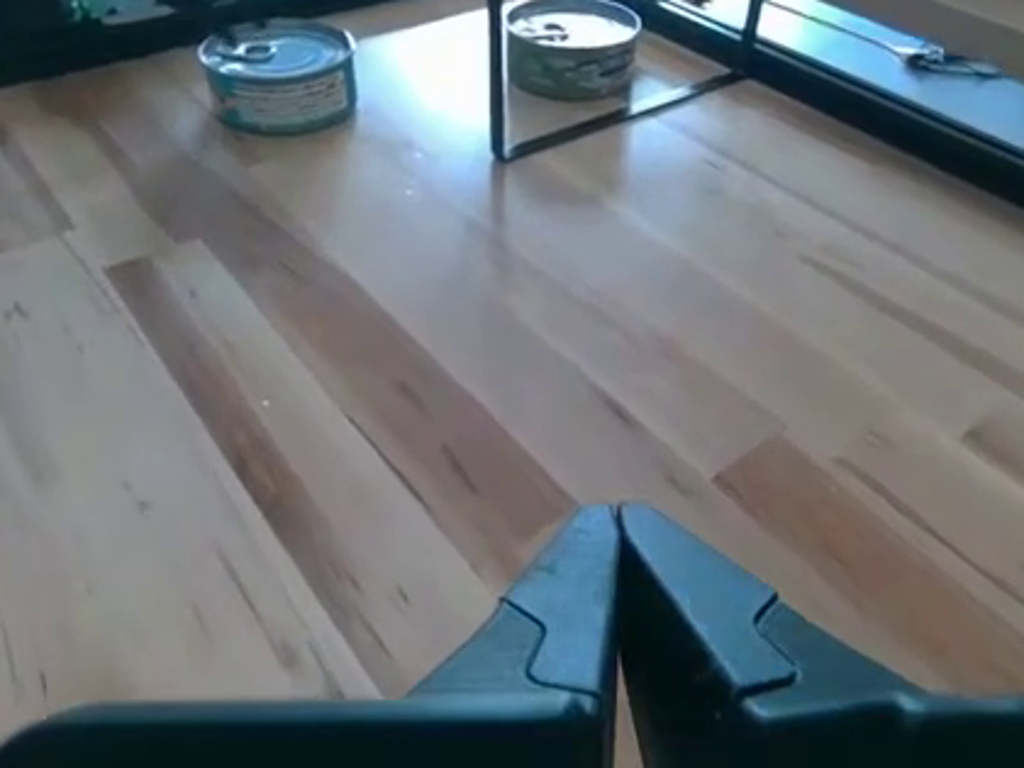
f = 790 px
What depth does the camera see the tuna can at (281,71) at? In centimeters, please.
43
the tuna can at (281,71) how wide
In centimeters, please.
8
